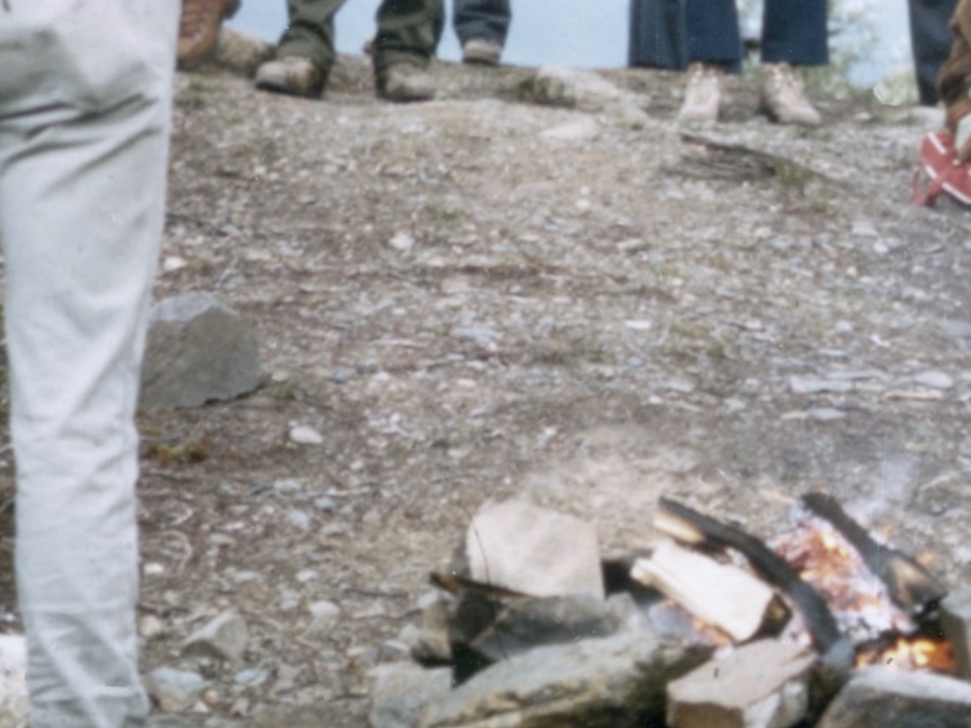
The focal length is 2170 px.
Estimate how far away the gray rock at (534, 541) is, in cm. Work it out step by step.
Opposite edges: (464, 548), (599, 548)
True size ≈ 24.6 cm
Size in pixels = 599 - 464 = 135 px
Depth = focal length * true size / size in pixels = 2170 * 24.6 / 135 = 395.4 cm
